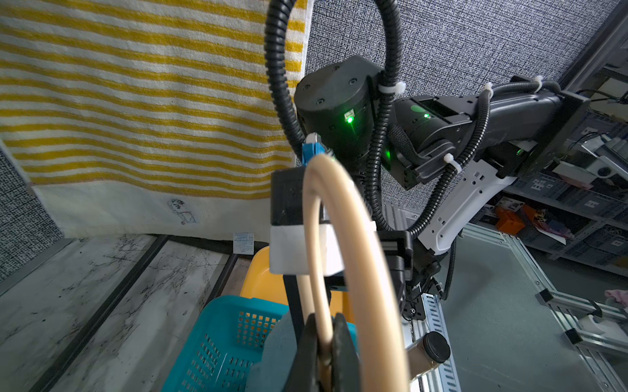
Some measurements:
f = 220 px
### Distance from point (148, 31) to point (345, 337)? Answer in inches. Answer in JSON.
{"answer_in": 11.2}

### Hey, which is nearer the camera, point (148, 31) or point (529, 59)? Answer in JSON.
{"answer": "point (148, 31)"}

### Say the depth of point (345, 337). Answer in inches. Answer in JSON.
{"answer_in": 2.9}

### how far point (189, 347) from point (183, 190)
Answer in inches. Answer in JSON.
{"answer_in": 7.6}

### What's the z-distance of point (183, 190) from the camera? Answer in inches. Answer in JSON.
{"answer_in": 12.3}

### At what distance from the camera does point (404, 119) appear? Answer in inches. Answer in JSON.
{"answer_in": 8.1}

### Distance from camera to point (522, 150): does it exceed 7 inches? Answer in JSON.
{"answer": true}

